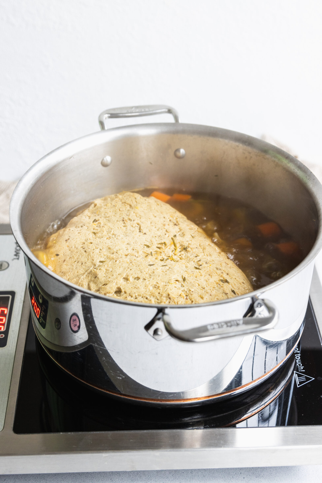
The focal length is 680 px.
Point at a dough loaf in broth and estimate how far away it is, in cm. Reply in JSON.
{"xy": [142, 253], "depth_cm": 68.9}
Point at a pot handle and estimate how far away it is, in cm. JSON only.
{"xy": [220, 329], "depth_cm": 51.8}
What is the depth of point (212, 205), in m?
0.823
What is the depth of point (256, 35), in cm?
94.0
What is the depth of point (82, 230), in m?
0.739
